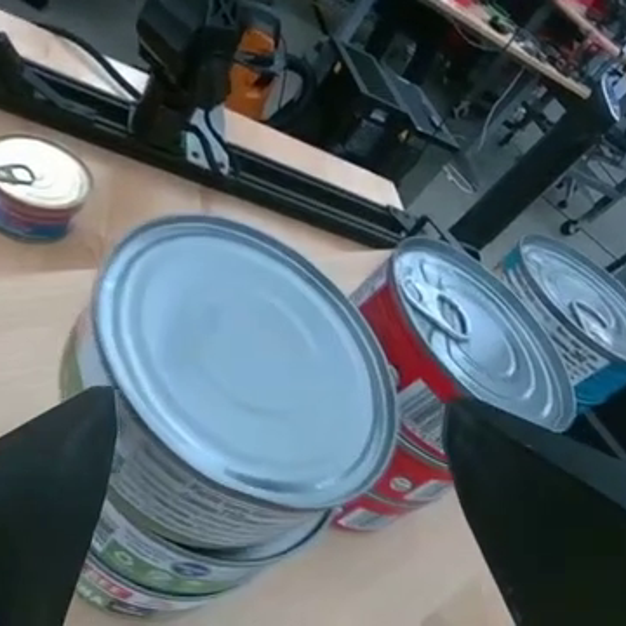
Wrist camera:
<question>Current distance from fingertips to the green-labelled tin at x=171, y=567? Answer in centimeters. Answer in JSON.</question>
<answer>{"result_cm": 6.1}</answer>
